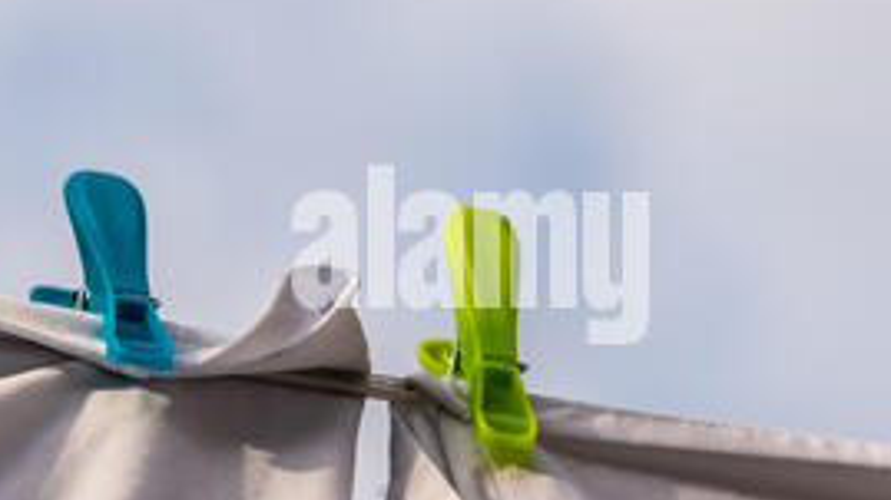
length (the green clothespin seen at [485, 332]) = 73 millimetres
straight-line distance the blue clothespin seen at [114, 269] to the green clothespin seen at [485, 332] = 105 millimetres
